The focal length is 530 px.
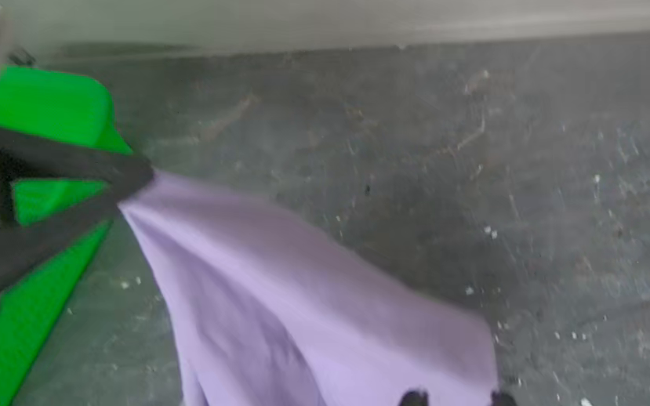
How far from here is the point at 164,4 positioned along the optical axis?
0.679 m

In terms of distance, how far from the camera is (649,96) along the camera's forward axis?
1.468 feet

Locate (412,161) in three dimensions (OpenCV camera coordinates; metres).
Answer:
(0.088, -0.039, 0.526)

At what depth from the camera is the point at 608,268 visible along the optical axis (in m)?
0.412

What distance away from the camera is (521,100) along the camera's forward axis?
1.645ft

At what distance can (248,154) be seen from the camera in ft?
2.000

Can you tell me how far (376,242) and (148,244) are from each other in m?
0.254

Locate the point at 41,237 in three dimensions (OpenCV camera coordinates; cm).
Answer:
(-11.5, 1.0, 26.8)

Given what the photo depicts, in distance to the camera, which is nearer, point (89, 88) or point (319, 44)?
point (89, 88)

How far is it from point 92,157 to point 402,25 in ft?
1.370

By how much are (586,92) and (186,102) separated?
1.515ft

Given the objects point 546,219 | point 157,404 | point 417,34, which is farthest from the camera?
point 417,34

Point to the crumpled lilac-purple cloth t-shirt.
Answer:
(291, 320)

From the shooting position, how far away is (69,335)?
602 mm

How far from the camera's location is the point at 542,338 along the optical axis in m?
0.416

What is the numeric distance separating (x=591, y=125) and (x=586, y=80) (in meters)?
0.051

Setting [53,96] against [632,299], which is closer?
[632,299]

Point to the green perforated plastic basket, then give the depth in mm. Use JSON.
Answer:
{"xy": [6, 377], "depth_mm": 571}

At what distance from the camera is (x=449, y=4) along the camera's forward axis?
1.833 ft
